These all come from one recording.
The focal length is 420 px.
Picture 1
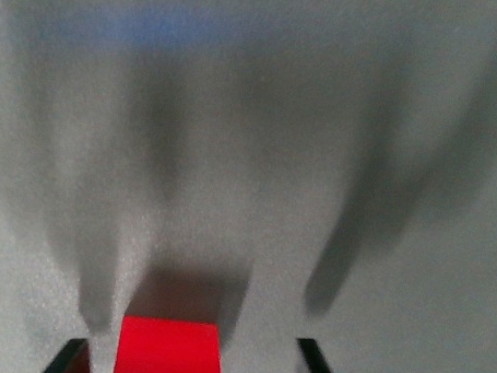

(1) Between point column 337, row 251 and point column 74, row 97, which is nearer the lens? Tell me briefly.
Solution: Point column 74, row 97, by the look of it.
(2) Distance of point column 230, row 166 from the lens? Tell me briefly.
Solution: I'd estimate 12.4 cm.
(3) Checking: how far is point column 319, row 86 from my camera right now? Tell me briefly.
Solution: 11.6 cm from the camera.
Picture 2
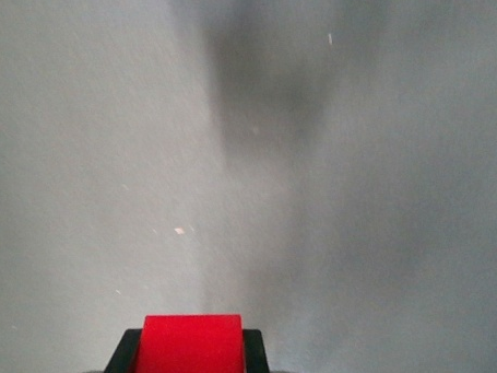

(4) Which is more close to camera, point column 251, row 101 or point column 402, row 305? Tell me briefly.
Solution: Point column 251, row 101 is closer.
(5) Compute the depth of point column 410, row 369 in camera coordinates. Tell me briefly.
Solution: The depth is 30.5 cm.
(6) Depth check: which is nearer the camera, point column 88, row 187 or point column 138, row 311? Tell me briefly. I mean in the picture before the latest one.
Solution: That would be point column 88, row 187.
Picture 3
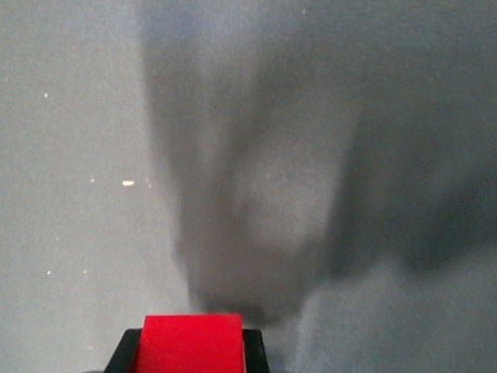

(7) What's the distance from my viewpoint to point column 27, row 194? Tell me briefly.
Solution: About 16.2 cm.
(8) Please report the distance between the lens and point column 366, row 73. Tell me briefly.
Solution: It's about 11.3 cm away.
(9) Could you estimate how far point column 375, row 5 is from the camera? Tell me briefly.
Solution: The camera is 10.5 cm from point column 375, row 5.
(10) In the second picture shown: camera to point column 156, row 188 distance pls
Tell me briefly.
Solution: Estimated at 22.6 cm.
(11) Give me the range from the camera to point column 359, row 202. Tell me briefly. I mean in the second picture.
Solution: Close to 22.6 cm.
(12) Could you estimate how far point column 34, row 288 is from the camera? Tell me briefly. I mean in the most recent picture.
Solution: The depth is 19.2 cm.
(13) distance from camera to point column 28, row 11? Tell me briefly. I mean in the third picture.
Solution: Around 12.4 cm.
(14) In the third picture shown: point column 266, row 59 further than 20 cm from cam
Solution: No.
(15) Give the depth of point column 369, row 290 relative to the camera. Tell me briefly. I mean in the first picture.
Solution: About 15.5 cm from the camera.
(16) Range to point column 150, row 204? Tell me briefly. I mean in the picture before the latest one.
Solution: Roughly 23.2 cm from the viewpoint.
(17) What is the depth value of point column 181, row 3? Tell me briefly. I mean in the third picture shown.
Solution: I'd estimate 11.4 cm.
